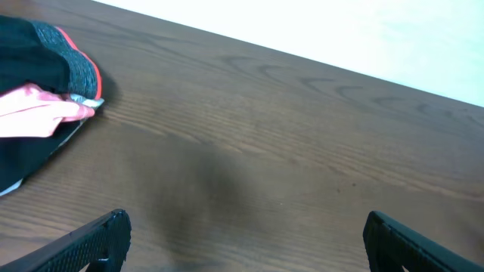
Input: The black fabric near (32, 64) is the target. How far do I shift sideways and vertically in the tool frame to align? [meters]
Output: 0.253m to the left and 0.022m up
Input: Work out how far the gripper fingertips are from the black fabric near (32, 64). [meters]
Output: 0.341m
